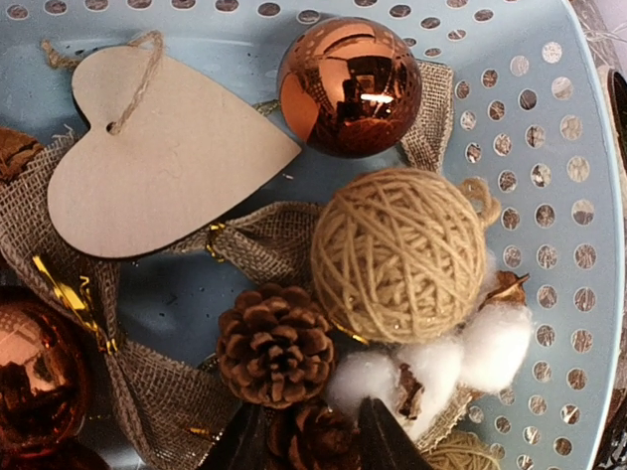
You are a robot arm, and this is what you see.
the brown cloth ribbon at pixel <254, 238> vs the little pinecone at pixel <313, 443> depth delta ... 2.7 cm
measured depth of the bigger pinecone at pixel <274, 343> ... 8.4 cm
the surface at <287, 102> depth from viewpoint ... 9.7 cm
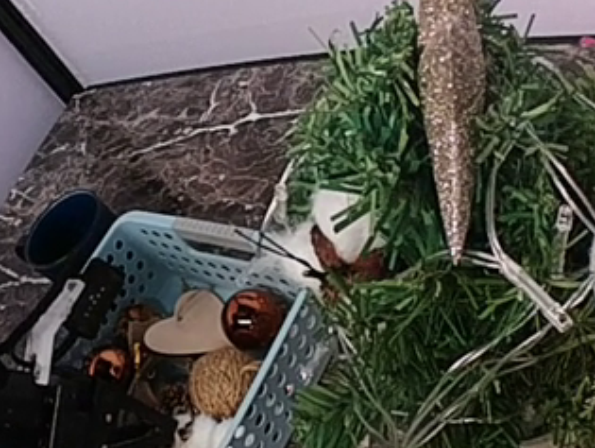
the surface at <276, 244> vs the glittery spike at pixel <444, 63> depth delta ... 10.6 cm
measured depth of the surface at <293, 293> ... 48.9 cm
the surface at <563, 242> depth from viewpoint ... 18.5 cm
